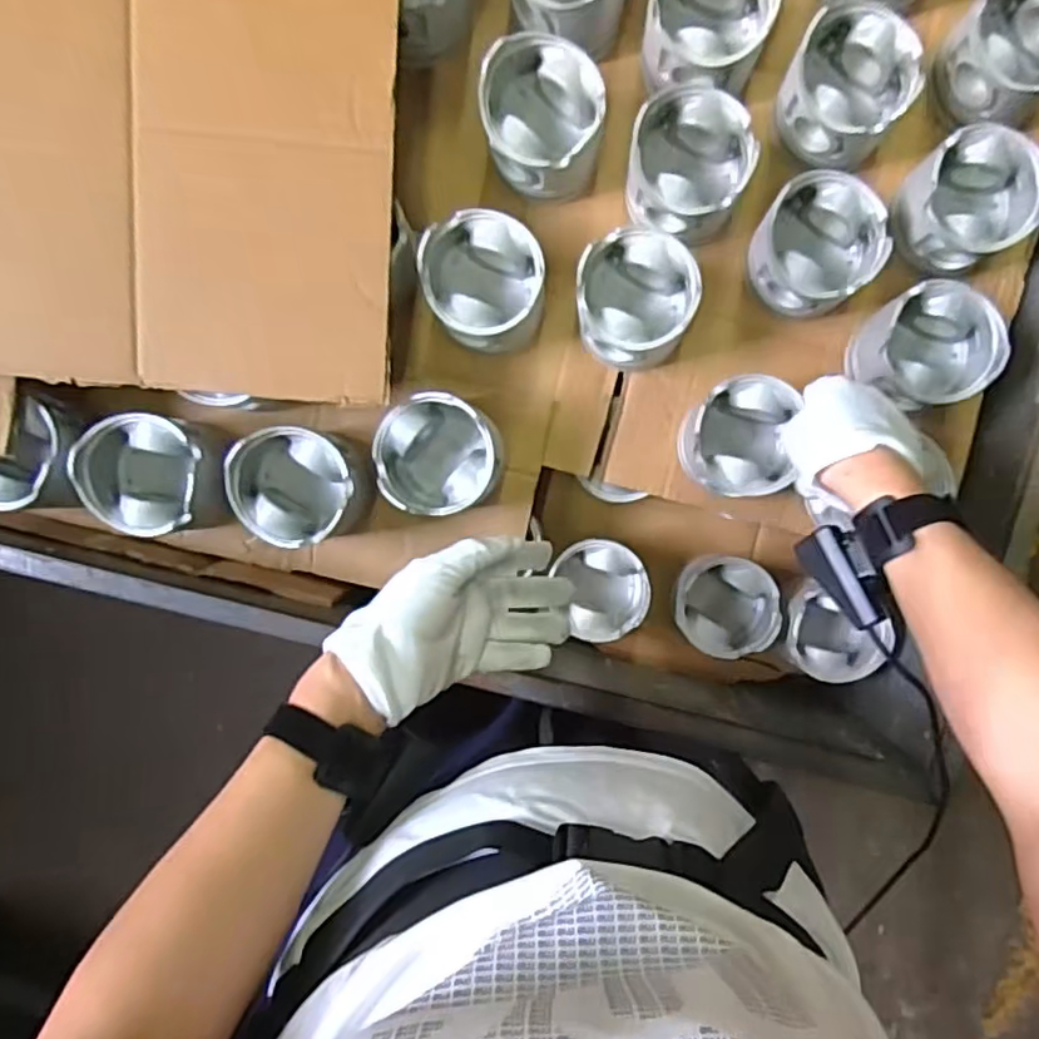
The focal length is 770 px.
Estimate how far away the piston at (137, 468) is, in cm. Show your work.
Edge pixels: (67, 475), (222, 475)
Actual size ≈ 12.6 cm
Apparent size = 222 − 67 = 155 px
Depth = focal length × actual size / apparent size = 770 × 12.6 / 155 = 62.6 cm
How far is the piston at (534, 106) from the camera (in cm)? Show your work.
Edge pixels: (541, 34), (541, 200)
Actual size ≈ 13.1 cm
Apparent size = 200 − 34 = 166 px
Depth = focal length × actual size / apparent size = 770 × 13.1 / 166 = 60.8 cm
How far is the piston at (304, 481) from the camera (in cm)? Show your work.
Edge pixels: (224, 486), (368, 486)
Actual size ≈ 11.9 cm
Apparent size = 368 − 224 = 144 px
Depth = focal length × actual size / apparent size = 770 × 11.9 / 144 = 63.6 cm
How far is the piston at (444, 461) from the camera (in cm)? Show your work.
Edge pixels: (371, 454), (501, 454)
Actual size ≈ 10.7 cm
Apparent size = 501 − 371 = 130 px
Depth = focal length × actual size / apparent size = 770 × 10.7 / 130 = 63.4 cm
